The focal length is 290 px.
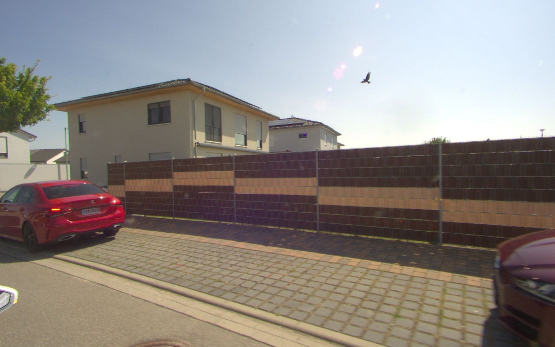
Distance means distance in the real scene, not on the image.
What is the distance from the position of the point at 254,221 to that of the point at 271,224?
558mm

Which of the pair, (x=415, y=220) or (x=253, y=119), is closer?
(x=415, y=220)

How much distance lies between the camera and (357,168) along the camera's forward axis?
625 cm

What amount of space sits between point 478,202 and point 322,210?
2985 millimetres

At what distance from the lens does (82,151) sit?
1902cm

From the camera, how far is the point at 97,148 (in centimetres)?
1849

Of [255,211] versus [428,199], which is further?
[255,211]

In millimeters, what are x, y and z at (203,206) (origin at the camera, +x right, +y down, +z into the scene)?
(-2210, 952, 8728)

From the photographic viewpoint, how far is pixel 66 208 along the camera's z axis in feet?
19.6

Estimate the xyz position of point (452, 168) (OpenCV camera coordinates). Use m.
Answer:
(3.19, -0.09, 5.34)

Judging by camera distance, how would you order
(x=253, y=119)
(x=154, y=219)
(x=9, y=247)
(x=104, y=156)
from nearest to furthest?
(x=9, y=247), (x=154, y=219), (x=104, y=156), (x=253, y=119)

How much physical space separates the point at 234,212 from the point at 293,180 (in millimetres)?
2066

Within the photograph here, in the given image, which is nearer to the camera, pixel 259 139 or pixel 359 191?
pixel 359 191

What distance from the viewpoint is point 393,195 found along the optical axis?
19.4ft

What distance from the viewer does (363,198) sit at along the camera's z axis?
245 inches

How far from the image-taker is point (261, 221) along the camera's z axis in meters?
7.69

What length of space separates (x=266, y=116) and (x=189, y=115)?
879 centimetres

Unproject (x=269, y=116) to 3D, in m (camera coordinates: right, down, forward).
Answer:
(-0.61, -4.38, 23.54)

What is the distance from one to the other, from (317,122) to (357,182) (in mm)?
25431

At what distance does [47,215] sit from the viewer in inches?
231

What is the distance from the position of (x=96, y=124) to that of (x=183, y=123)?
6869 mm

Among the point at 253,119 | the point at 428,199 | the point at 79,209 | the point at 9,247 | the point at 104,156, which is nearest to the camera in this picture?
the point at 428,199

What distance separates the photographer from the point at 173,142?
52.7 ft
